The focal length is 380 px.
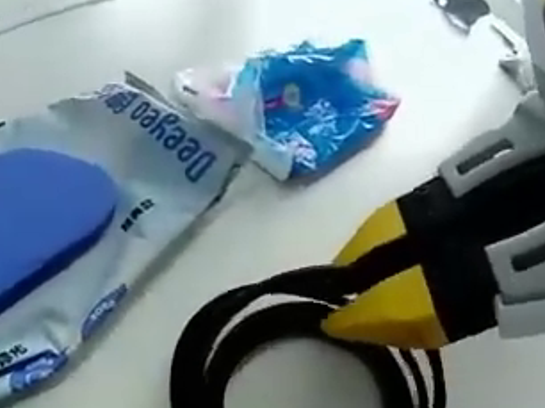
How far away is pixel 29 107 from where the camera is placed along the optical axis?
0.626ft

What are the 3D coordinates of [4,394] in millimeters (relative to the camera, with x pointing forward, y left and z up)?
(92, 90, -63)

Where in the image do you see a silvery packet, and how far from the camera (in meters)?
[123, 138], 0.176 meters

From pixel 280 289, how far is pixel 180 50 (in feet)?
0.676

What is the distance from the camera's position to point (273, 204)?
0.189 metres

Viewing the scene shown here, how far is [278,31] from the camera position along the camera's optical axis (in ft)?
1.088

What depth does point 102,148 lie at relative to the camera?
17.1 cm

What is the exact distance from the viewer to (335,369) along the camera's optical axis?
0.143 metres

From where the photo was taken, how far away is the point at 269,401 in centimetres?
12.8

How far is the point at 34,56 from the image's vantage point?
0.750 feet

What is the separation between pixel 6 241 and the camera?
0.123m

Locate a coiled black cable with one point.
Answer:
[193, 369]

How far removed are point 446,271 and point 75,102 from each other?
0.193 meters

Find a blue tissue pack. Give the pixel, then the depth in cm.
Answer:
(307, 98), 23.6 cm

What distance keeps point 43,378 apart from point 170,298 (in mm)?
59

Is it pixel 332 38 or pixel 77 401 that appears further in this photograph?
pixel 332 38

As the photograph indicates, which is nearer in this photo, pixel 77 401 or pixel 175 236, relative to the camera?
pixel 77 401

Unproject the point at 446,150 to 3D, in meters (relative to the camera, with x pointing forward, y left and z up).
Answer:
(0.283, -0.142, 0.047)

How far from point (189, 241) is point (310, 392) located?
82mm

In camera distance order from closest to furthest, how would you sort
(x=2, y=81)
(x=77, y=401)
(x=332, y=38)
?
(x=77, y=401) → (x=2, y=81) → (x=332, y=38)
